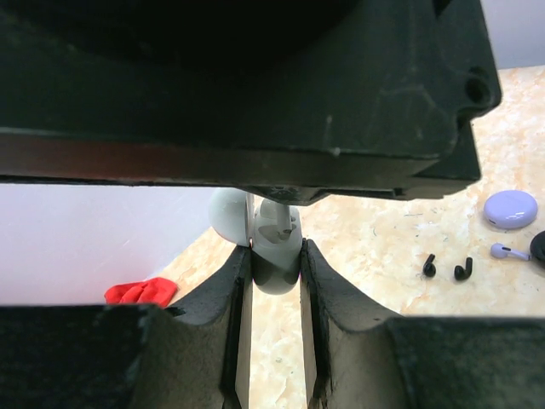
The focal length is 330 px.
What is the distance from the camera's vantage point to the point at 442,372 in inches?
1.29

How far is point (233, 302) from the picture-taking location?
91 millimetres

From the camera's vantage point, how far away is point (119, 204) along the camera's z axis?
0.604 metres

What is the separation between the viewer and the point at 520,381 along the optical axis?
0.099 feet

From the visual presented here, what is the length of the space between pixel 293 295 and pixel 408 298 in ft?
0.487

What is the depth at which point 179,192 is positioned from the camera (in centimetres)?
65.6

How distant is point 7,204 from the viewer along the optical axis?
515mm

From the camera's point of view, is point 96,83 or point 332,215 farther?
point 332,215

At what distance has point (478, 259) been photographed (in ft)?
1.158

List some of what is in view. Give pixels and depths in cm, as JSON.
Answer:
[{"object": "lavender case", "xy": [511, 208], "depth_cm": 35.6}, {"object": "lavender earbud", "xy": [508, 251], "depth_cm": 33.1}, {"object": "open white case", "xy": [277, 273], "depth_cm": 12.7}]

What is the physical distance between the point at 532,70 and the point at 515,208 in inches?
13.75

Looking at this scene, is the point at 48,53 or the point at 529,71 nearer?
the point at 48,53

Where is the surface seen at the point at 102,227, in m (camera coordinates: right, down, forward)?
(-0.315, 0.040, 0.598)

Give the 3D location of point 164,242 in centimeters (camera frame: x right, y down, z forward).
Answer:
(-22.4, 7.5, 66.4)

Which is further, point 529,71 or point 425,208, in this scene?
point 529,71

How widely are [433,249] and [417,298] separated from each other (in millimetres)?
69

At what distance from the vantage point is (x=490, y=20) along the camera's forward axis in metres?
0.621

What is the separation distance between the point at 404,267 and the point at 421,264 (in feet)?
0.063
